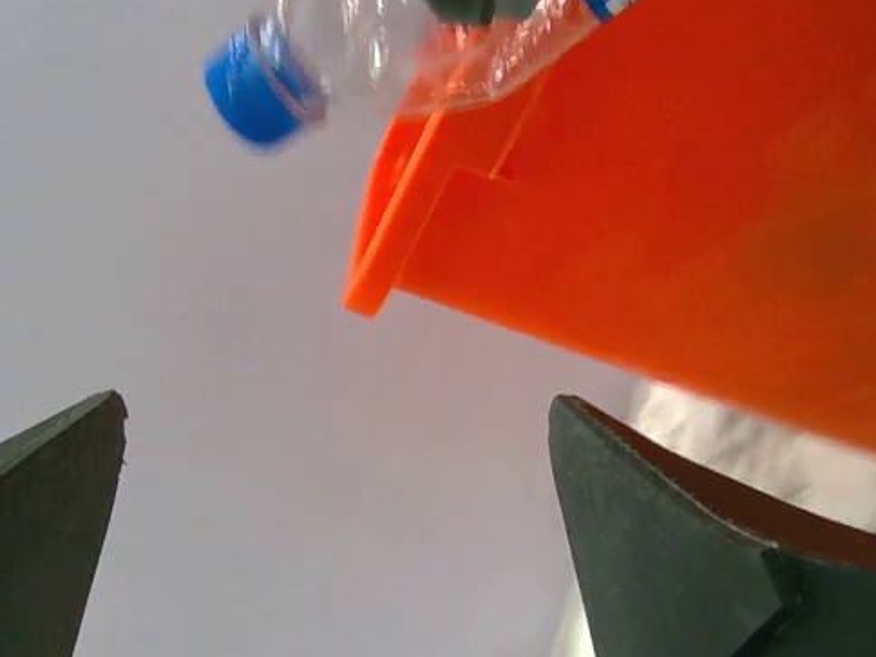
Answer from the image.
**Question:** what depth is the orange bin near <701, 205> at
Reply in plain English.
**Answer:** The camera is separated from the orange bin by 36.2 centimetres.

**Question:** If the gripper were to line up with the orange bin, would it shift left or right? Reply in plain English.
**Answer:** Relative to the end effector, the orange bin falls on the right.

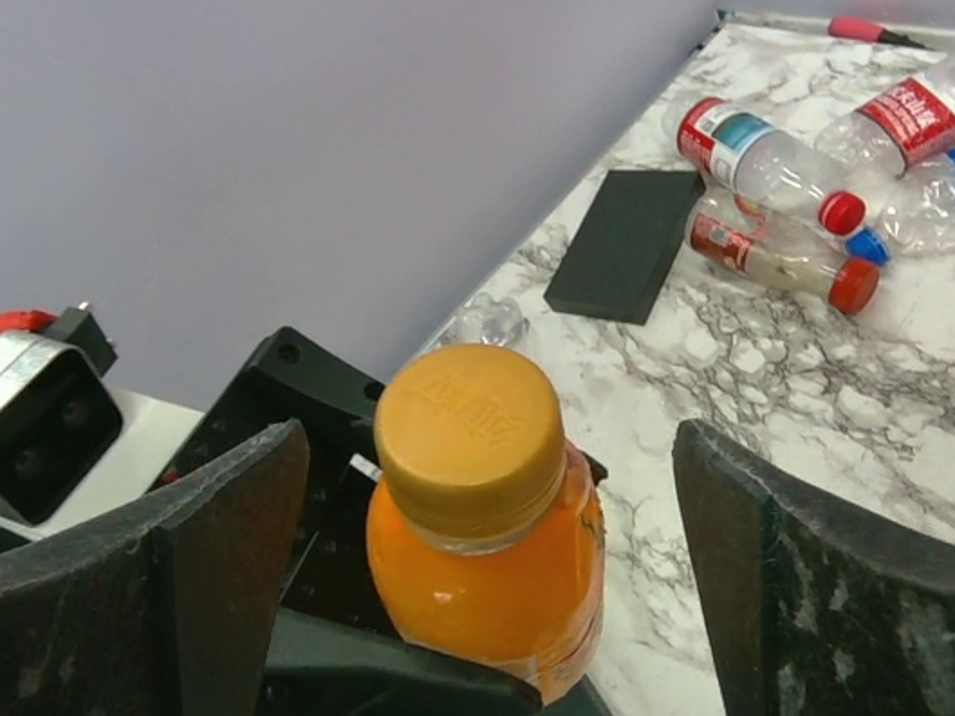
**Question:** what depth is the red cap near <853, 291> at
Reply in plain English.
**Answer:** The camera is separated from the red cap near <853, 291> by 50.7 centimetres.

**Question:** If the gripper were to line up with the red cap near <853, 291>, would it shift left or right? Reply in plain English.
**Answer:** Relative to the end effector, the red cap near <853, 291> falls on the right.

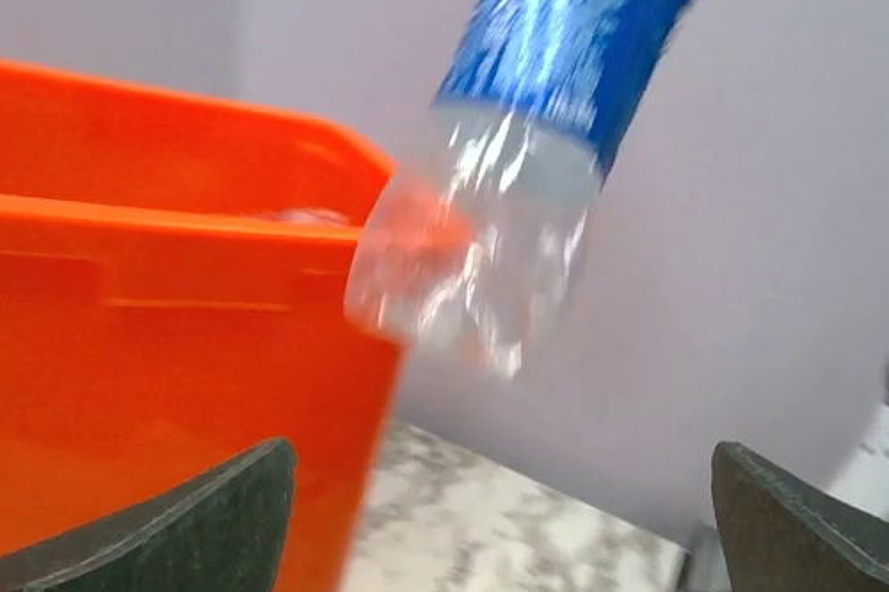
**Question:** what depth is the blue label at
Reply in plain English.
**Answer:** The camera is separated from the blue label by 19.7 centimetres.

**Question:** If the gripper were to line up with the blue label, would it shift left or right? Reply in plain English.
**Answer:** Relative to the end effector, the blue label falls on the right.

